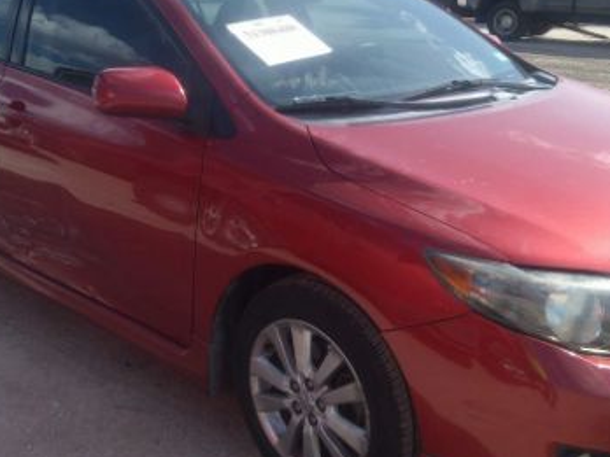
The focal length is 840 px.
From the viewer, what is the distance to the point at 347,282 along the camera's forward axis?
2247mm

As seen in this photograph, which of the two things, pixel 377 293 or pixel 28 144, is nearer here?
pixel 377 293

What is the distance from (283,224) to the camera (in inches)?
94.6

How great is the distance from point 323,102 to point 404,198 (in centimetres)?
62

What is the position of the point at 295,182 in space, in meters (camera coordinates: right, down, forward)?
(-0.03, -0.13, 2.39)

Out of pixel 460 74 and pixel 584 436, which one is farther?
pixel 460 74

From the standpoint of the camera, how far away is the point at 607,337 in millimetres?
2010

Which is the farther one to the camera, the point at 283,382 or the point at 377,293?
the point at 283,382

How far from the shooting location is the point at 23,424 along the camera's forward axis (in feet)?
10.0

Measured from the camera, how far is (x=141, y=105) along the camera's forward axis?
2.59 meters

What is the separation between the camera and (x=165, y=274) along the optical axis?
9.25ft

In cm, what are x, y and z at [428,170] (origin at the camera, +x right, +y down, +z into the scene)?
(34, -16, 232)

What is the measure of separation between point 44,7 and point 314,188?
1670 millimetres

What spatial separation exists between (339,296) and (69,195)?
1.28 metres

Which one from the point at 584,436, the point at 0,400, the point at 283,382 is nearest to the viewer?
the point at 584,436

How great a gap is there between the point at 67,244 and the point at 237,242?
960 millimetres

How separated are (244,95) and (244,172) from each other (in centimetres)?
27

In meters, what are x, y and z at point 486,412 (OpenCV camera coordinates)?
(0.44, 0.45, 2.06)

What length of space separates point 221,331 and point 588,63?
37.9 feet

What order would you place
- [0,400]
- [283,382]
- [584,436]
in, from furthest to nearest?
[0,400] → [283,382] → [584,436]

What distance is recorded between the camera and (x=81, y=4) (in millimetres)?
3223

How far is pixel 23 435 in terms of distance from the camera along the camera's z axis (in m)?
2.98

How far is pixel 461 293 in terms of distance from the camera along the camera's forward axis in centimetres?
207
